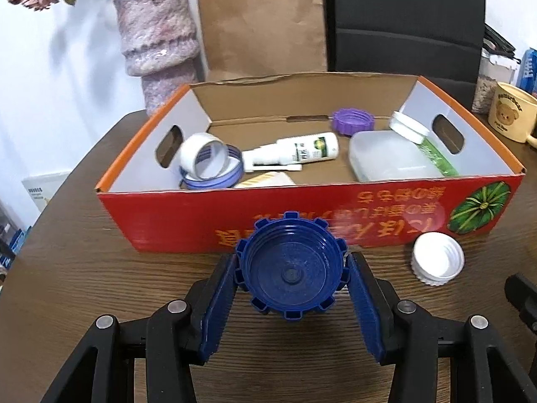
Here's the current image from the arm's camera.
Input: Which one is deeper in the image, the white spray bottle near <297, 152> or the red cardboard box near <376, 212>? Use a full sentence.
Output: Of the red cardboard box near <376, 212> and the white spray bottle near <297, 152>, the camera is farther from the white spray bottle.
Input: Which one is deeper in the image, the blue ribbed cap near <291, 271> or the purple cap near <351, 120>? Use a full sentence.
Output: Of the purple cap near <351, 120> and the blue ribbed cap near <291, 271>, the camera is farther from the purple cap.
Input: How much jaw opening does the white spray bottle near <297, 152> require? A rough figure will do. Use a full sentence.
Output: The breadth of the white spray bottle near <297, 152> is about 3 cm.
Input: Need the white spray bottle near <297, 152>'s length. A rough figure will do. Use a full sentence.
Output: Along its longest axis, the white spray bottle near <297, 152> measures 10 cm.
